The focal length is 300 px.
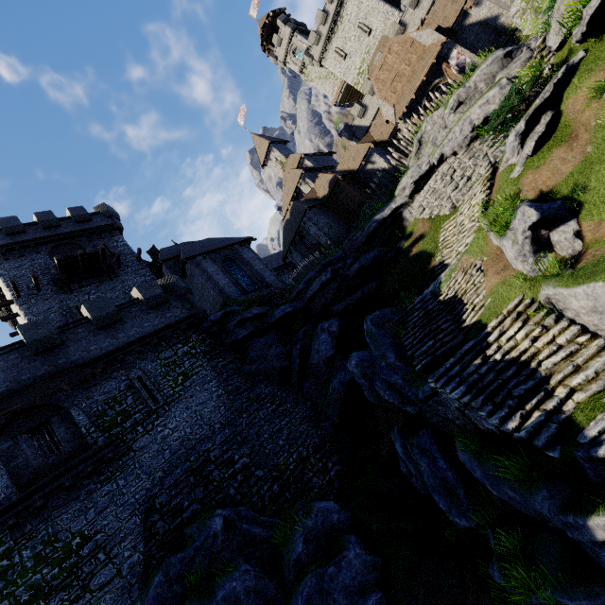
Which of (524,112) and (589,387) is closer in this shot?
(589,387)

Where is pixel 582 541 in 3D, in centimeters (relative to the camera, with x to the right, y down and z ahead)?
(593, 505, 640)

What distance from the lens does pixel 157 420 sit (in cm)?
1609

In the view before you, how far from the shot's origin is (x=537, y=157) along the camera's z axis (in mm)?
10820

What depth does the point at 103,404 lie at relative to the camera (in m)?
15.6

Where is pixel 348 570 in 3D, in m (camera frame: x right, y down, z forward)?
(1.60, 9.33, 10.53)

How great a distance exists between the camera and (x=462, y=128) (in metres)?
16.8

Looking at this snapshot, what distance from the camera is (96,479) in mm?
13516

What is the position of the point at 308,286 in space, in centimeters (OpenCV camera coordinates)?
(44, -112, 2175)

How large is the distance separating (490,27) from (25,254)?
1613 inches

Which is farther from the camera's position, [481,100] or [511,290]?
[481,100]

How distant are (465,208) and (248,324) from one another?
1457 cm

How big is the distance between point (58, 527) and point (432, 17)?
41832mm

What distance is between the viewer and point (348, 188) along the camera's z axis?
28828 mm

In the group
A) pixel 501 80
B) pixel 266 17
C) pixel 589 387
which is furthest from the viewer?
pixel 266 17

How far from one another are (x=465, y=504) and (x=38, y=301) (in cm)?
2962

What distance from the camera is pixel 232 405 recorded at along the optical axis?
18078 mm

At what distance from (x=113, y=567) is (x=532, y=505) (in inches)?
599

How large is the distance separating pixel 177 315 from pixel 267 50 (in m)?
62.7

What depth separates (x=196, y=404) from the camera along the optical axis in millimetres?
17344

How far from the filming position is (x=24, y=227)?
25.7 meters

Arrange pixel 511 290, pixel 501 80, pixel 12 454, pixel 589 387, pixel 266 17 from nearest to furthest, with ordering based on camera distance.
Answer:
1. pixel 589 387
2. pixel 511 290
3. pixel 12 454
4. pixel 501 80
5. pixel 266 17

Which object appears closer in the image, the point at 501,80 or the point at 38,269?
the point at 501,80
